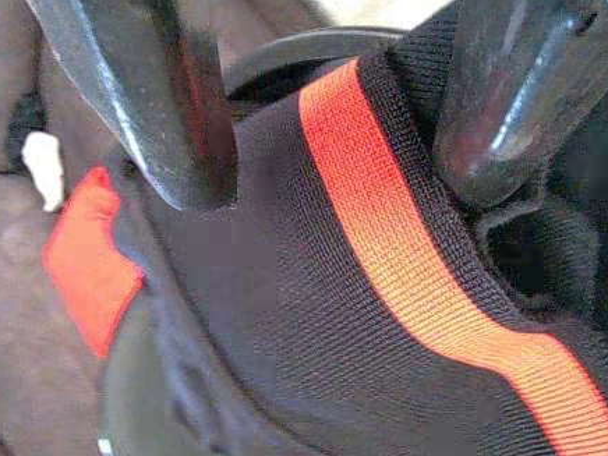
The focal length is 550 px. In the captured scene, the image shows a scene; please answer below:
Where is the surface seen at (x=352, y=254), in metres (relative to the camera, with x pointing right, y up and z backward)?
(0.009, -0.005, -0.100)

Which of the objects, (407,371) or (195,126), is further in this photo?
(407,371)

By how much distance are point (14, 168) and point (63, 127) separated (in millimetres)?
202

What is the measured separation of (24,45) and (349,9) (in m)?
0.53

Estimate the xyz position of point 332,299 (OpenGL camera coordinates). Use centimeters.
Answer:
(0.6, -1.4, -10.7)

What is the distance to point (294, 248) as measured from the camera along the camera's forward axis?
110 millimetres

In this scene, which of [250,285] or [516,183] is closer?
[516,183]

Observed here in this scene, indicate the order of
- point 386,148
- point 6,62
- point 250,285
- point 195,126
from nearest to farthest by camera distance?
point 195,126 → point 386,148 → point 250,285 → point 6,62

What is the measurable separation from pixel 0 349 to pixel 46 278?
0.462 ft

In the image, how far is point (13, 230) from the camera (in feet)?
3.26

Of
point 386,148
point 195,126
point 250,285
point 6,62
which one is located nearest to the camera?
point 195,126

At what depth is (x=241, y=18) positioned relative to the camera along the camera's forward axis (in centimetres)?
81.5

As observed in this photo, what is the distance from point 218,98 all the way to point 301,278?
47 mm

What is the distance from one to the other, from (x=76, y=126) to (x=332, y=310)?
2.796ft

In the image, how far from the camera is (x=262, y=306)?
5.03 inches

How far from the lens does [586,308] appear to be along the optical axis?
0.10 meters

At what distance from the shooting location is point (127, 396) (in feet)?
1.38

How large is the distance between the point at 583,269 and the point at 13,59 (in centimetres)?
93.7

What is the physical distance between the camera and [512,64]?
6.5 cm

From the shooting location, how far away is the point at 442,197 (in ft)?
0.29

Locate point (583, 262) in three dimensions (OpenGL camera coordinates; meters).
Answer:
(0.051, -0.006, -0.101)

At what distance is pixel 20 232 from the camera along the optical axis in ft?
3.25

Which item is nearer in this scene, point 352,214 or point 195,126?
point 195,126
